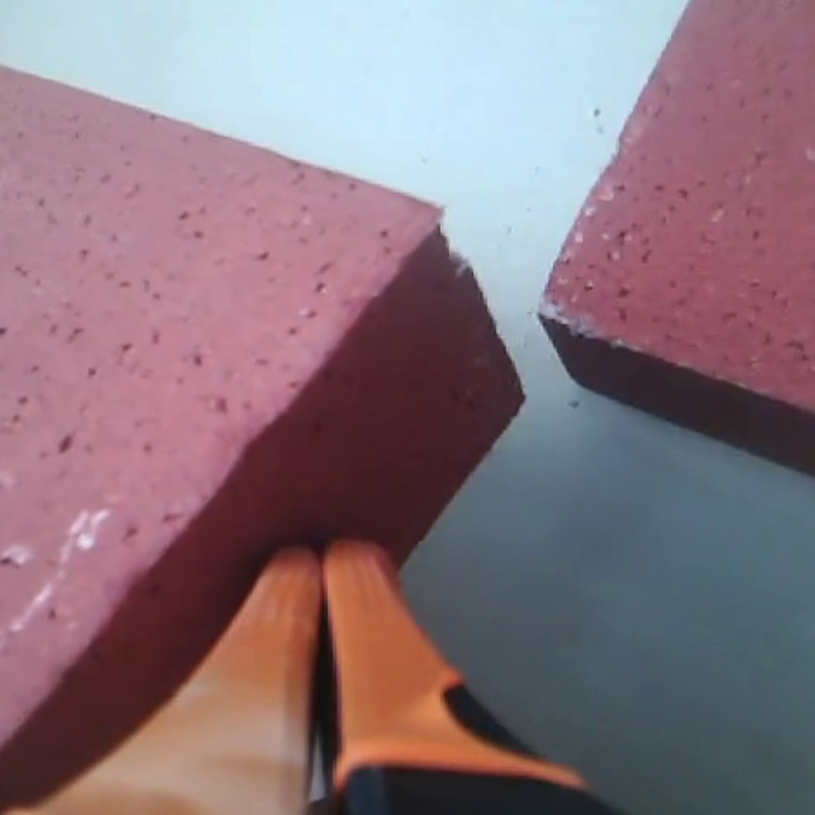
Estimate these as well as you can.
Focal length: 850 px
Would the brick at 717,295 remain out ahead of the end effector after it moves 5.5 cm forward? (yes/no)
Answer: yes
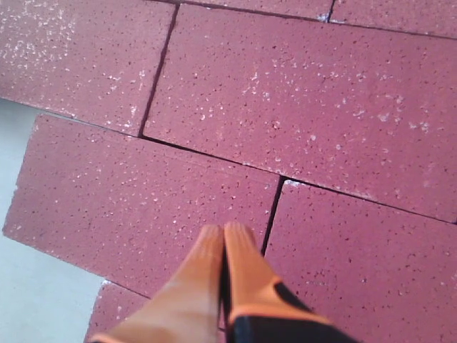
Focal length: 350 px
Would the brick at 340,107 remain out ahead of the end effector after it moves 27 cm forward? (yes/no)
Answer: no
